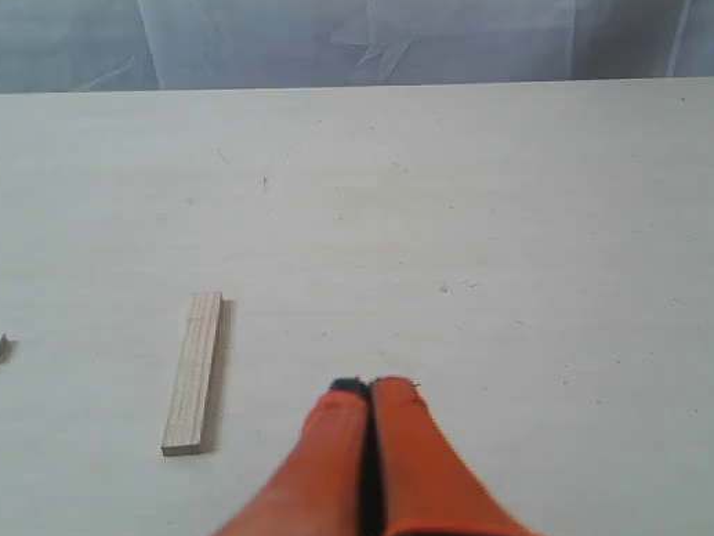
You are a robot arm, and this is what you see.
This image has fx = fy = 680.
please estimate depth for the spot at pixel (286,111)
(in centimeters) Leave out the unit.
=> 62.8
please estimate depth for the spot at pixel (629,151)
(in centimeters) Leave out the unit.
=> 54.7
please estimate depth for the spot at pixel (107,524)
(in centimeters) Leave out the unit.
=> 30.2
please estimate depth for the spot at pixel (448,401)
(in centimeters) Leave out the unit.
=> 34.7
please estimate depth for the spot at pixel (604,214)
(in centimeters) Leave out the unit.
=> 47.5
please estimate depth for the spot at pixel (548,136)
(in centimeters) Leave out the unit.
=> 57.3
